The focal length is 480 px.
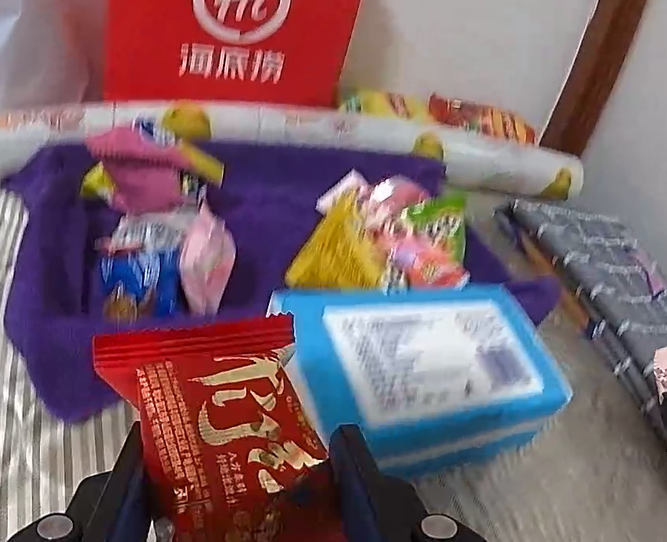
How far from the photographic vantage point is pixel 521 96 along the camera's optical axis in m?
0.702

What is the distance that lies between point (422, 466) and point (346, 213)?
0.531ft

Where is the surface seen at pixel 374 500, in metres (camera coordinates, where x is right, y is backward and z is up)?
(0.009, -0.084, -0.043)

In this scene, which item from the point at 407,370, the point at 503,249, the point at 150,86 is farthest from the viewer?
the point at 503,249

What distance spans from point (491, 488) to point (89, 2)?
547 millimetres

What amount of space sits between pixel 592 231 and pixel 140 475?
1.829ft

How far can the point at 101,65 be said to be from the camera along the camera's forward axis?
395 millimetres

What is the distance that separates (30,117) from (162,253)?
18.1 cm

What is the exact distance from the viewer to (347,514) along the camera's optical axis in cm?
9.6

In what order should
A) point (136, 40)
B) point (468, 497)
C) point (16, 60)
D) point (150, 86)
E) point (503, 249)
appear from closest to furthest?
point (468, 497), point (16, 60), point (136, 40), point (150, 86), point (503, 249)

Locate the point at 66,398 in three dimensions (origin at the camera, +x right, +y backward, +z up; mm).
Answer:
(-124, -195, -59)

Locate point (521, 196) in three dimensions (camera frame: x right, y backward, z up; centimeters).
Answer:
(24.9, -59.2, 9.9)

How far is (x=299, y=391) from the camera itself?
0.633 feet

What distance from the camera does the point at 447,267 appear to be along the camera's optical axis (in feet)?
0.978

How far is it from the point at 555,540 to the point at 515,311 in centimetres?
14.0

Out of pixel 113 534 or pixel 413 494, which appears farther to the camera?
pixel 413 494

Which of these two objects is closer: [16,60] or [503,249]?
[16,60]

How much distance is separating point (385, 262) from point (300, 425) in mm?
202

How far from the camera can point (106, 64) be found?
1.186 ft

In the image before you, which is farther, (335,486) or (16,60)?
(16,60)

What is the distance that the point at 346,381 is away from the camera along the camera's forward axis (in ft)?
0.657

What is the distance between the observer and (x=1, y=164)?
12.28 inches

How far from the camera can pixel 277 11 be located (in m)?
0.383
